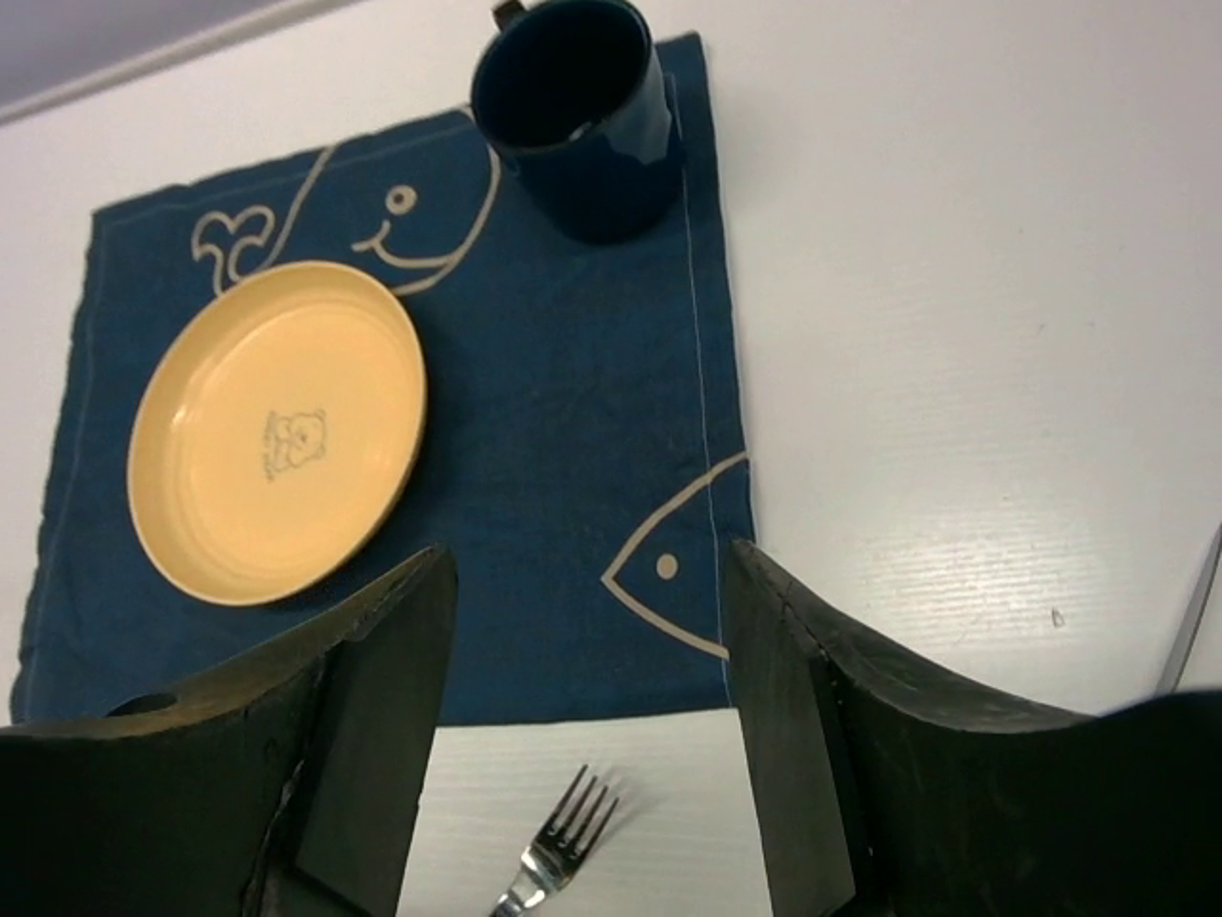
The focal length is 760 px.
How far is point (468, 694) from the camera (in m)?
0.360
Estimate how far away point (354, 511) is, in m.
0.401
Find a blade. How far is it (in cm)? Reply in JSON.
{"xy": [1190, 625], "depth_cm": 28.1}
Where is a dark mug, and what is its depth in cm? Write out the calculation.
Position in the image: (569, 109)
Opposite edges: (476, 121), (676, 121)
Size in pixels = 676 - 476 = 200 px
Real size: about 9.5 cm
Depth = focal length * real size / size in pixels = 760 * 9.5 / 200 = 36.1 cm
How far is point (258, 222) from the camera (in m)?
0.494
